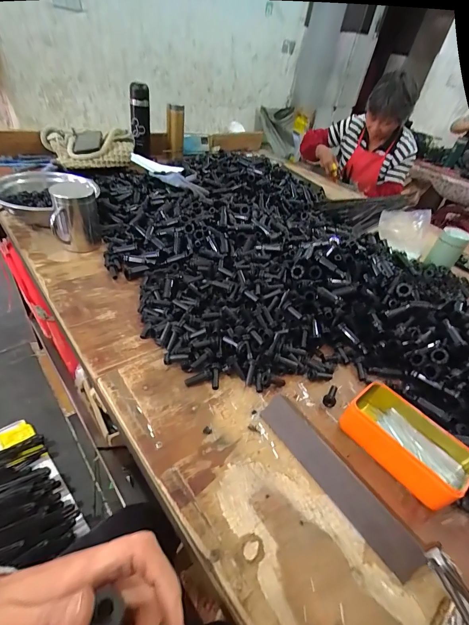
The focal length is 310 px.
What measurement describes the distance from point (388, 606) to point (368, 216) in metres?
0.91

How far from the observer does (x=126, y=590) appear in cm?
19.1

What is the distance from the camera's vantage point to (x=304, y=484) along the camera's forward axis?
14.50 inches

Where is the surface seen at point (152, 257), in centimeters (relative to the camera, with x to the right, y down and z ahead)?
(-16.5, -11.1, 63.4)

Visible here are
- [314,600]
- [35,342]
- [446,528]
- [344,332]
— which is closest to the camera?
[314,600]

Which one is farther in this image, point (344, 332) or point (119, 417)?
point (344, 332)

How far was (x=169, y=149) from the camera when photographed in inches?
46.01

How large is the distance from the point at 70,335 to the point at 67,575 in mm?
363

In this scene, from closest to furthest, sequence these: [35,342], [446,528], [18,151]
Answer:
[446,528]
[18,151]
[35,342]

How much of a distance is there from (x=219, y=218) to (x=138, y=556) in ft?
2.02

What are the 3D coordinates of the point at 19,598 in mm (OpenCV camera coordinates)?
(-119, 158, 173)

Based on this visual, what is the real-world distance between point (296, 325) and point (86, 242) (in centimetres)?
48.5

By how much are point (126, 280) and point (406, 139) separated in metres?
1.34

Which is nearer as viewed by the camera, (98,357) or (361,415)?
(361,415)

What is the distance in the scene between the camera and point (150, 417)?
15.76 inches

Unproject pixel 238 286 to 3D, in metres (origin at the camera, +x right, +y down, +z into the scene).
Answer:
(0.007, -0.045, 0.539)

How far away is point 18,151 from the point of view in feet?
2.99

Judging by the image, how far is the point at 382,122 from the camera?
1246 millimetres

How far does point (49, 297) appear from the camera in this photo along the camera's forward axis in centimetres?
53.9

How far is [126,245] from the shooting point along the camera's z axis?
0.66 m

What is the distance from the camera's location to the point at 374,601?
0.30 meters

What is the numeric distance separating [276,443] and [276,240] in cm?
40.2

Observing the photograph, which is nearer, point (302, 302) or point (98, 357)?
point (98, 357)
